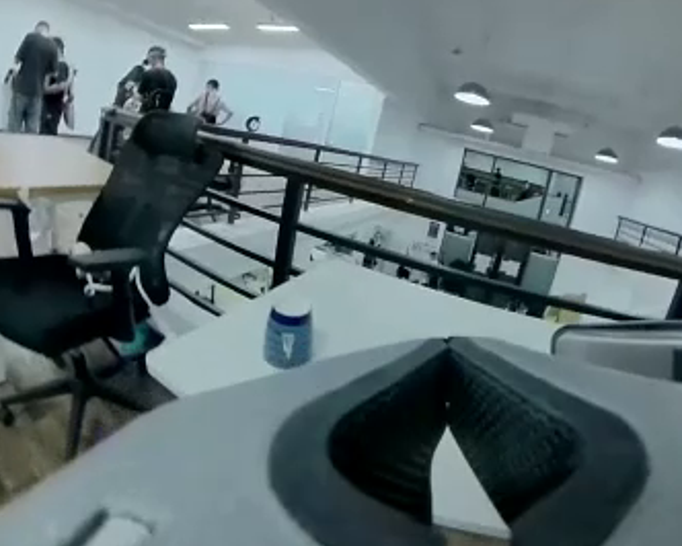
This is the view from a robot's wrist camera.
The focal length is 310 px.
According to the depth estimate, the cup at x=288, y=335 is 50 centimeters from the camera.
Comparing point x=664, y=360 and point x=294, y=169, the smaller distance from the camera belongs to point x=664, y=360.
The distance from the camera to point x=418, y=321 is 70 centimeters.
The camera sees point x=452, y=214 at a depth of 87 centimeters.
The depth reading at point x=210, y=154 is 118 centimeters.
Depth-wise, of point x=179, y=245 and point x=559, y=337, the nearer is point x=559, y=337.
